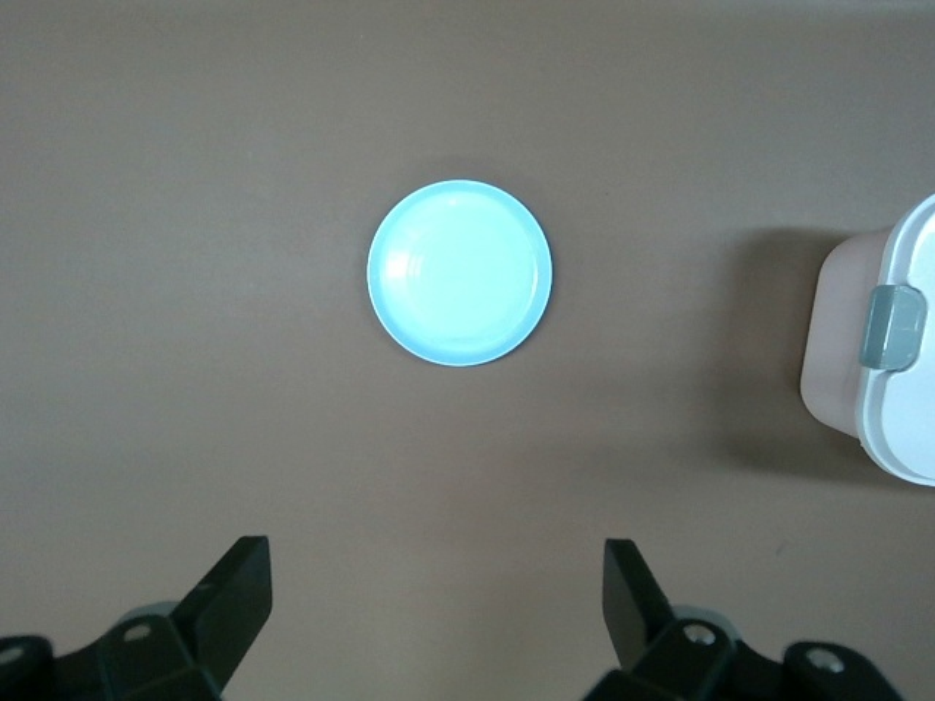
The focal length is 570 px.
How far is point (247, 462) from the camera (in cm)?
60.8
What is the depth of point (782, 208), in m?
0.58
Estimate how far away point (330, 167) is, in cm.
58.1
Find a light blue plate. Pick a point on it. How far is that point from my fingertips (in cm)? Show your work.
Where the fingertips would meet: at (436, 570), depth ≈ 16.4 cm
Light blue plate: at (459, 266), depth ≈ 58.2 cm
Ahead = object depth - fingertip depth = 58.2 - 16.4 = 41.8 cm
Right of the fingertips ≈ -0.3 cm
Down from the fingertips ≈ -15.5 cm
Distance = √(ahead² + right² + down²) = √(41.8² + (-0.3)² + (-15.5)²) = 44.6 cm
